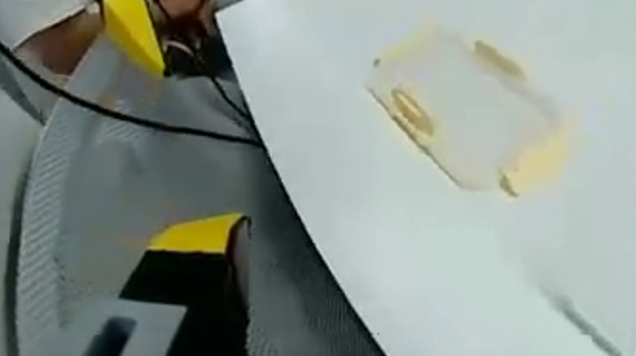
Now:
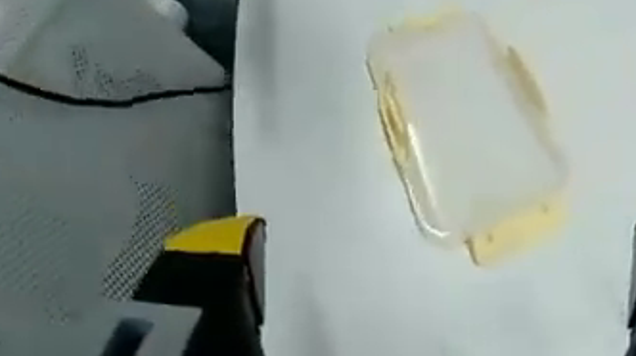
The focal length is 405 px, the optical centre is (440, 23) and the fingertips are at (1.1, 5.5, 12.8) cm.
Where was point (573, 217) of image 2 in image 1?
[579, 145]
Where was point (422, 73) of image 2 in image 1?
[417, 82]
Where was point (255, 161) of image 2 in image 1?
[305, 183]
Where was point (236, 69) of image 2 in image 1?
[257, 123]
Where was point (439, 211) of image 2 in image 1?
[469, 168]
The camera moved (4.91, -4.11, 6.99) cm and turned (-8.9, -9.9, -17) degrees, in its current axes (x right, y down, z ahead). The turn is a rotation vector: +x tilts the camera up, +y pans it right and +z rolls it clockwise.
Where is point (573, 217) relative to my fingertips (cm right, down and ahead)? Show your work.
Same point in image 1: (579, 145)
Lens distortion: too large to triangulate
Depth ≈ 23.1 cm
Right of the camera ≈ 8.7 cm
Down from the camera ≈ 12.6 cm
From the fingertips = (right, down, depth) − fingertips = (8.7, 12.6, 23.1) − (1.1, 5.5, 12.8) = (7.6, 7.1, 10.3) cm
Would closing now pinch that exact spot? no
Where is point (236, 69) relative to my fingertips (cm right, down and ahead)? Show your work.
Same point in image 1: (257, 123)
Lens distortion: noticeable, but triangulation still works here
With the camera's turn undone = (257, 123) rotated by (8.9, 9.9, 17) degrees = (327, 12)
Disparity in x = 327 − 236 = 91 px
Pixels from centre = 327 − 440 = -113 px
Depth = (focal length × move right − pixels from centre × move ahead) ÷ disparity = (405 × 4.91 − (-113) × 6.99) ÷ 91 = (1988.55 − (-789.87)) ÷ 91 = 2778.42 ÷ 91 = 30.5 cm
Right of the camera ≈ -16.9 cm
Down from the camera ≈ 3.9 cm
From the fingertips = (right, down, depth) − fingertips = (-16.9, 3.9, 30.5) − (1.1, 5.5, 12.8) = (-18.0, -1.6, 17.7) cm
Would closing now pinch that exact spot? no
